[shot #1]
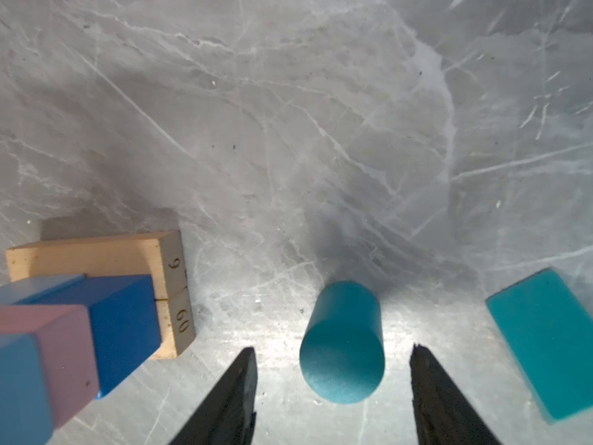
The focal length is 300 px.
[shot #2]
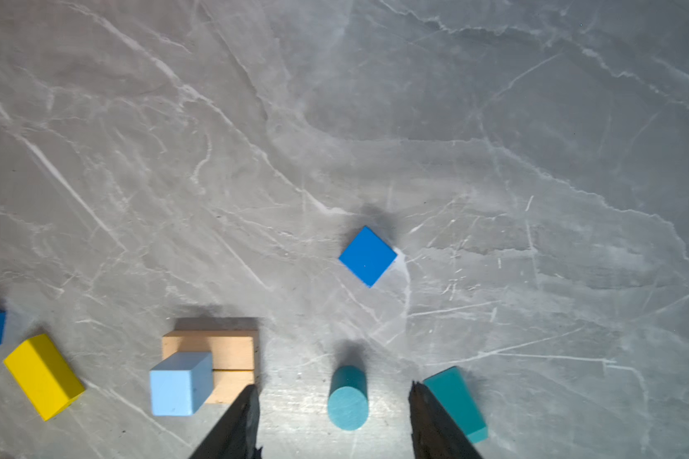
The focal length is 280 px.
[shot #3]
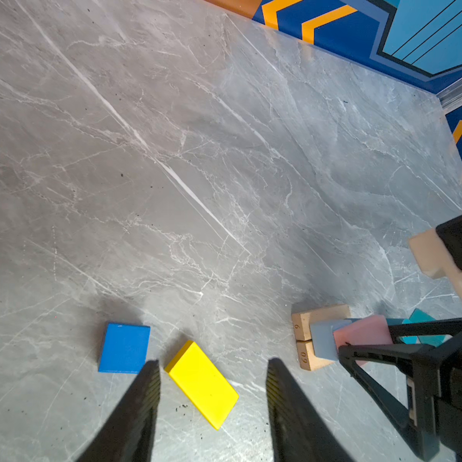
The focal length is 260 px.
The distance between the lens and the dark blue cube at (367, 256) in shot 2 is 19 cm.
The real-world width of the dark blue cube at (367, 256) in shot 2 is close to 3 cm.
